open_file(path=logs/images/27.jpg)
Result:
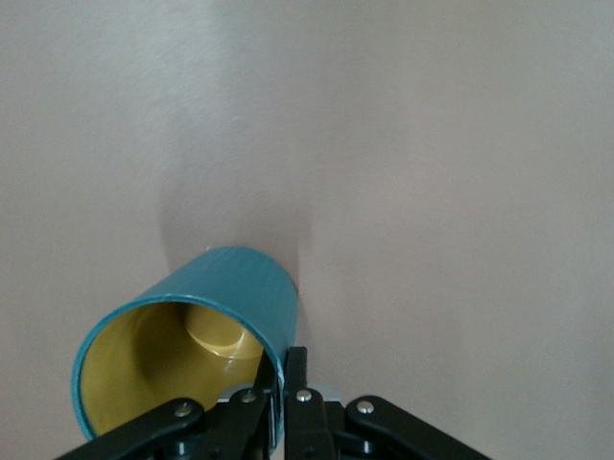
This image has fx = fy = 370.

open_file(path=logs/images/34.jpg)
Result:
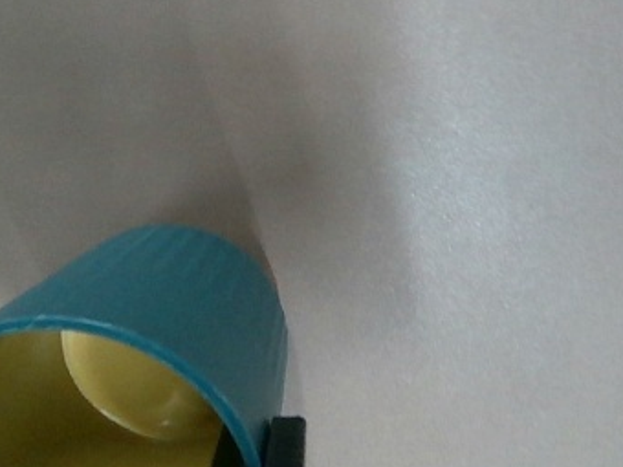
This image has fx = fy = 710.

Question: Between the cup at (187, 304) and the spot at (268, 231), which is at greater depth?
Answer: the spot at (268, 231)

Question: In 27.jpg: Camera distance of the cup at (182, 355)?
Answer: 8.1 inches

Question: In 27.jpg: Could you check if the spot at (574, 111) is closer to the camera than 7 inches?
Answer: no

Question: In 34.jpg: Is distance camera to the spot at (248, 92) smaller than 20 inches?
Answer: yes

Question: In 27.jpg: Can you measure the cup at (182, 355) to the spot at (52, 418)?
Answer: 4.1 inches

